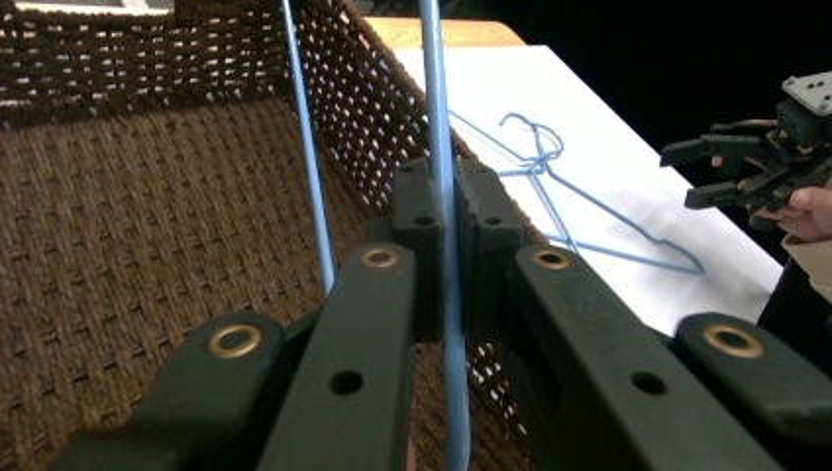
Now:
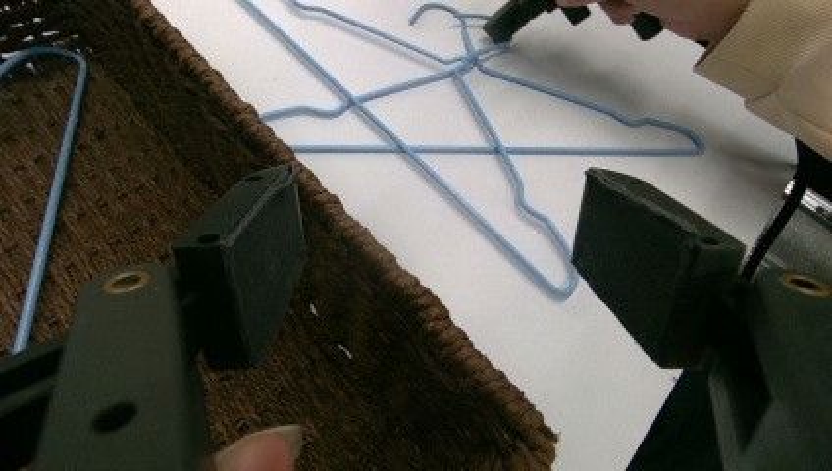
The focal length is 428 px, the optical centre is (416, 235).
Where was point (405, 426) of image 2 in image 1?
[522, 433]
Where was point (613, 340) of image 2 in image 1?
hidden
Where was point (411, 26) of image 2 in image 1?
[500, 127]
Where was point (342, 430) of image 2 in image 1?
[474, 428]
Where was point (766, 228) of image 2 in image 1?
hidden
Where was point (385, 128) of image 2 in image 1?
hidden
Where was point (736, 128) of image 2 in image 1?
[724, 261]
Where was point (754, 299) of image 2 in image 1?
on the gripper
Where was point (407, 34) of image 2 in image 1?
[497, 132]
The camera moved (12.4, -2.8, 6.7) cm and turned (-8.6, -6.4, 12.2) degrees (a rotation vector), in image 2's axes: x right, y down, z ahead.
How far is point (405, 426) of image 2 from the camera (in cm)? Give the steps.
In image 1: (522, 433)
Lens distortion: small
With the camera's turn undone = (522, 433) rotated by (8.6, 6.4, -12.2) degrees = (600, 335)
Parallax in x = 600 - 405 = 195 px
Pixels from centre = 600 - 416 = 184 px
Depth = (focal length * move right - pixels from centre * move ahead) / parallax = (428 * 12.4 - 184 * 6.7) / 195 = (5307.2 - 1232.8) / 195 = 4074.4 / 195 = 20.9 cm
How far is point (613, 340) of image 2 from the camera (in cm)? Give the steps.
In image 1: hidden, so can't triangulate
Estimated depth: about 26.9 cm
